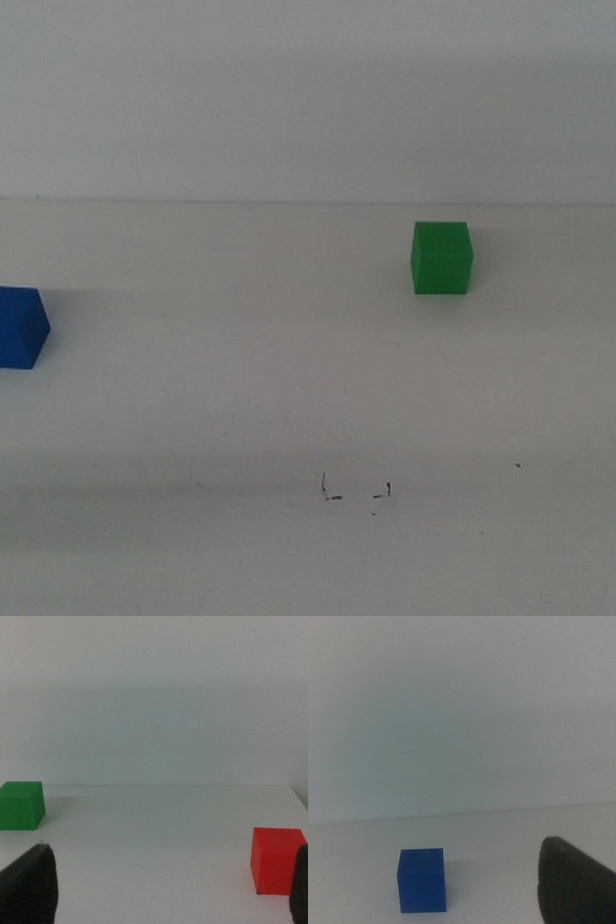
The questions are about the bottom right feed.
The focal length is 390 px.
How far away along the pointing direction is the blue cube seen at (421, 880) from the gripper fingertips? 24.3 cm
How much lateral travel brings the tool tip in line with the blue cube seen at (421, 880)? right by 1.1 cm
